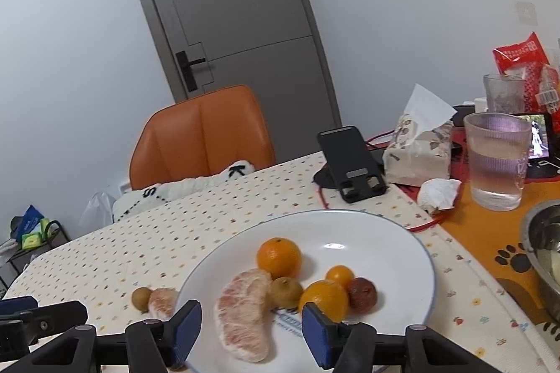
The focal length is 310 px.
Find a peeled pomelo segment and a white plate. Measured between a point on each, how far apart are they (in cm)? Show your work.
Peeled pomelo segment: pixel (242, 303), depth ~ 25.0 cm
White plate: pixel (381, 252), depth ~ 25.6 cm
Offset in the image plane ~ 12.8 cm
Depth offset = 25.6 - 25.0 = 0.6 cm
Straight-line distance = sqrt(offset in the image plane**2 + depth offset**2) = sqrt(12.8**2 + 0.6**2) = 12.8 cm
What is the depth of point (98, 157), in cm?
166.3
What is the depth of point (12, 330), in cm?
12.5
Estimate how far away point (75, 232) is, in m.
1.84
